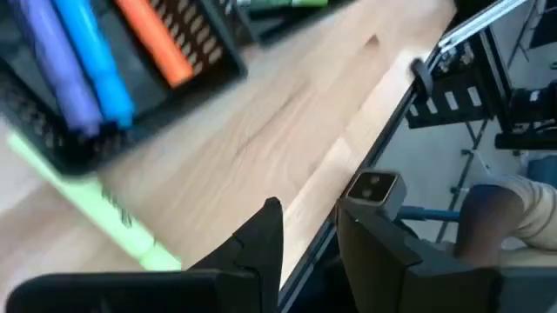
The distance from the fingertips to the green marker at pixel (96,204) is 11.1 cm.
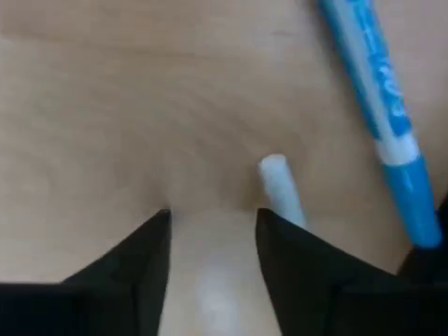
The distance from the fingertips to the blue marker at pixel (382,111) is 7.1 cm.
